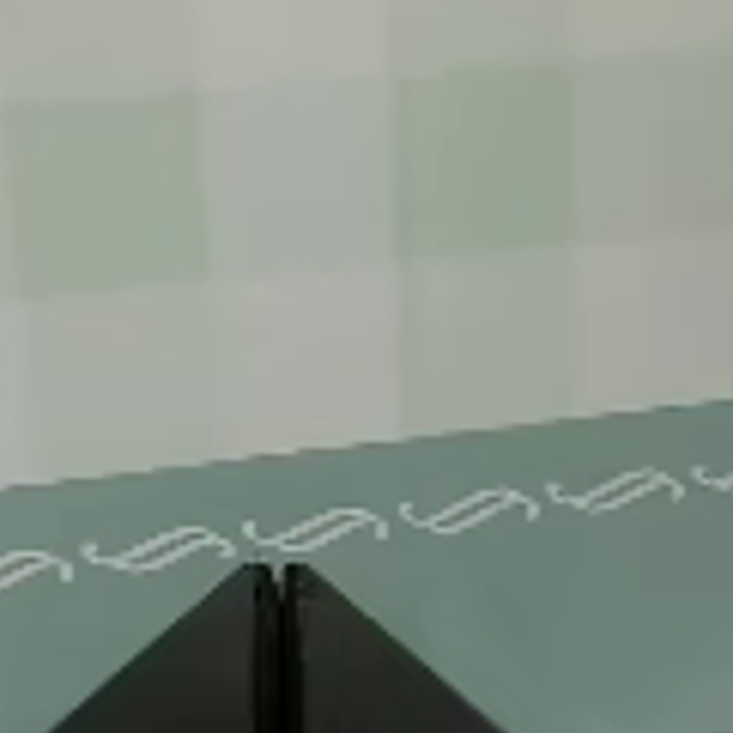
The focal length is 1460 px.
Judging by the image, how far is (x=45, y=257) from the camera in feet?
0.971

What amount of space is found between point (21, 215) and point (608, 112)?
12.7 centimetres

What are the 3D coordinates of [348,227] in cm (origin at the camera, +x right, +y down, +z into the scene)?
(-0.4, -3.0, 31.0)

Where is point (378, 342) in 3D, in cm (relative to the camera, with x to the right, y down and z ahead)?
(0.3, -0.5, 31.7)

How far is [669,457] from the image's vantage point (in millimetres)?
340

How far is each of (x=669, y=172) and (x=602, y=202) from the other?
16mm

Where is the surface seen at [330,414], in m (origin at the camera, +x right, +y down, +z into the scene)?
(-0.008, 0.011, 0.318)

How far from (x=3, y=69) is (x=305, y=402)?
0.308 feet

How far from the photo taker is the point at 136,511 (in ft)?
1.026

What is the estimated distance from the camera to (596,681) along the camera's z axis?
1.147ft

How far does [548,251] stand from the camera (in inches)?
12.66

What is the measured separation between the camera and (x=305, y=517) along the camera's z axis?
32.2cm

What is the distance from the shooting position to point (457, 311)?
0.320 m

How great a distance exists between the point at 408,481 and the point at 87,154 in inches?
3.96

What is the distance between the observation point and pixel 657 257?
32.8 cm

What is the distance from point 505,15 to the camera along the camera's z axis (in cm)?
30.8

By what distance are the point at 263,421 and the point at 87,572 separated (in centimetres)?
5.0

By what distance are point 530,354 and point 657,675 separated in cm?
8.8
